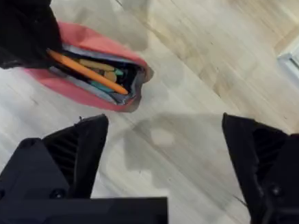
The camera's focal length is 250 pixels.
**How far off is the spot at (276, 91) from whoever took this picture?**
~41.1 cm

**The spot at (31, 33): more than 42 cm from the lens or not? Write 1 for yes and 0 for no.**
0

**Report the depth value at the spot at (8, 125).**
~41.5 cm

**Quick one: depth of the spot at (218, 188)?**
~41.5 cm

**The spot at (97, 187) to the spot at (8, 125), how far?**
~17.4 cm

**Quick one: depth of the spot at (121, 0)?**
~40.9 cm

**Is the spot at (280, 0) at less than 20 cm from the camera? Write 1 for yes and 0 for no.**
0

**Distance, the spot at (31, 33) to the spot at (280, 0)?**
~39.1 cm

